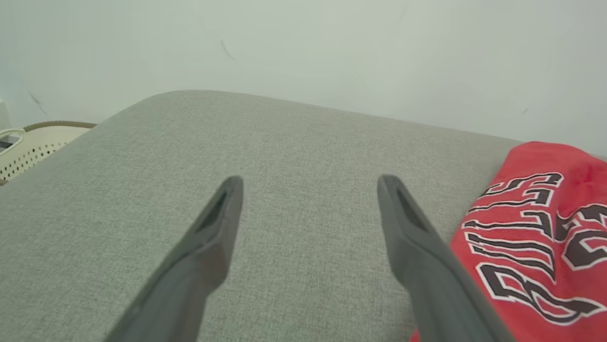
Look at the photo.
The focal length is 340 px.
sensor-to-spot at pixel (476, 11) distance = 53.4cm
distance between the spot at pixel (189, 176) and the spot at pixel (476, 11) = 52.1cm
the spot at pixel (578, 21) depth = 51.3cm
the spot at pixel (384, 275) observed depth = 21.6cm
